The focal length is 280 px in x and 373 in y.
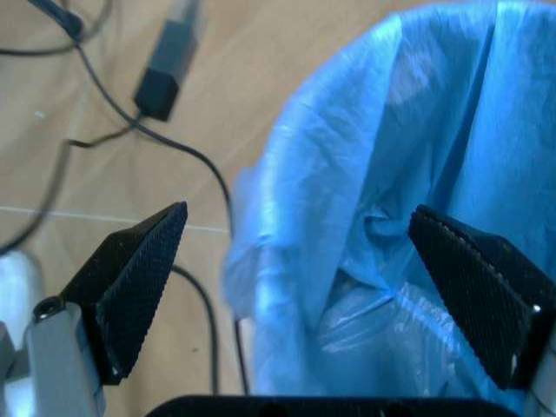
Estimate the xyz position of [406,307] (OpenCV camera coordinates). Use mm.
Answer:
(155, 91, 338)

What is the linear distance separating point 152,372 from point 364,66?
1.190 ft

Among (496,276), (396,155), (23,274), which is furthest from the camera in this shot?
(23,274)

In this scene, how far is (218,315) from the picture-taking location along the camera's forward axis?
14.39 inches

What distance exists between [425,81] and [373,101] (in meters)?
0.039

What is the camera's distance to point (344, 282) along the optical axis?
34.4 cm

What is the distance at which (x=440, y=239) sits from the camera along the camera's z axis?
0.104 meters

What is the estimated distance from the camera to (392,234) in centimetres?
30.4

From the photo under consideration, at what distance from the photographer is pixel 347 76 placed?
14.3 centimetres

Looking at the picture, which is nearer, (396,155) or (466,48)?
(466,48)

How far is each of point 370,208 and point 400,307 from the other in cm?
11.0

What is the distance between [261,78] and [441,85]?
0.321 m

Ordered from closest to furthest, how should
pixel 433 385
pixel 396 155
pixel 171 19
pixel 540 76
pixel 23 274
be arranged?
1. pixel 540 76
2. pixel 396 155
3. pixel 433 385
4. pixel 23 274
5. pixel 171 19

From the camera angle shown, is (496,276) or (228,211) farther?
(228,211)

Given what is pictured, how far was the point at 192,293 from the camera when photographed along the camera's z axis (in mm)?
376

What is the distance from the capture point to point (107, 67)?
1.617ft

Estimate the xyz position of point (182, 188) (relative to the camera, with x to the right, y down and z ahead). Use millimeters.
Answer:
(-141, -22, 419)

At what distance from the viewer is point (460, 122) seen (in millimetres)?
190

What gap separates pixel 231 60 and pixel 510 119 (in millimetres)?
394

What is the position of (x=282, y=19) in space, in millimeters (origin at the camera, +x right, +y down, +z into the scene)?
(9, -238, 477)

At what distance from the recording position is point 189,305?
37.2cm

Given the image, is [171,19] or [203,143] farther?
[171,19]

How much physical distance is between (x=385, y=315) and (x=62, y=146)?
0.531 m
